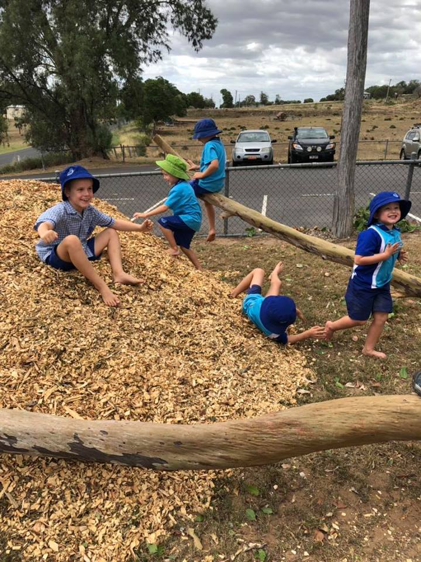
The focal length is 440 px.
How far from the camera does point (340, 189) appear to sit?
281 inches

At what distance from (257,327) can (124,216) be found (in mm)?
2723

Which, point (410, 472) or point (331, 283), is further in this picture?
point (331, 283)

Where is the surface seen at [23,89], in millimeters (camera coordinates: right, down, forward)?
(-9775, -9989, 22766)

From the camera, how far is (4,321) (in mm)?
3133

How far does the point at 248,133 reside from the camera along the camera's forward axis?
1964 centimetres

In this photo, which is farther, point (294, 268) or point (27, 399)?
point (294, 268)

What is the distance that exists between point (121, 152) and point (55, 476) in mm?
27808

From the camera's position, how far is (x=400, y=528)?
7.59 ft

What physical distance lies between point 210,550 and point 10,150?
177 feet

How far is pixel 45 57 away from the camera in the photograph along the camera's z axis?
2234 cm

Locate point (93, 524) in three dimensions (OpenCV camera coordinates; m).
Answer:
(-0.61, 1.27, 2.28)

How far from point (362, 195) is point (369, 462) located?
11.2m

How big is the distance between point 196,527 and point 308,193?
38.6 ft

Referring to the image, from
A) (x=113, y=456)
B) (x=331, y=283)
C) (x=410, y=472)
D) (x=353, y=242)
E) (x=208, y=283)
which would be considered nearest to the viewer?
(x=113, y=456)

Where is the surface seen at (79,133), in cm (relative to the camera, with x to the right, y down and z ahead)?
(-729, -824, 2428)

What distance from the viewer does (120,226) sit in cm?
390

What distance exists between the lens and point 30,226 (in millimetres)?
4234

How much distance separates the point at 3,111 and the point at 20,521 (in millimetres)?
25805

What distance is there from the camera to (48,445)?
2.26m

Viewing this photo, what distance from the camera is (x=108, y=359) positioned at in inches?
122

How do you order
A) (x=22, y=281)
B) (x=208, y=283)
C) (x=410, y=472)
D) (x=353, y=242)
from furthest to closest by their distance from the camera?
(x=353, y=242)
(x=208, y=283)
(x=22, y=281)
(x=410, y=472)

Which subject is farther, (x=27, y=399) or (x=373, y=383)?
(x=373, y=383)
